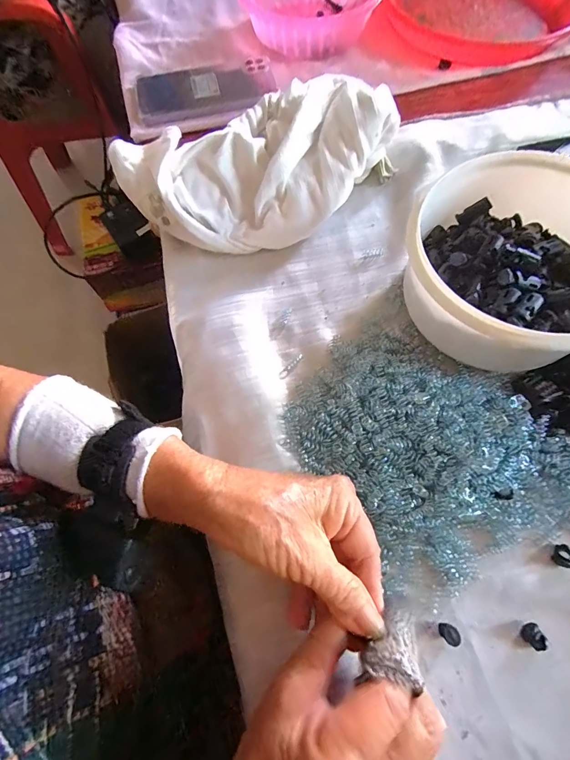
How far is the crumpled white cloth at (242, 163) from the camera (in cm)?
34.6
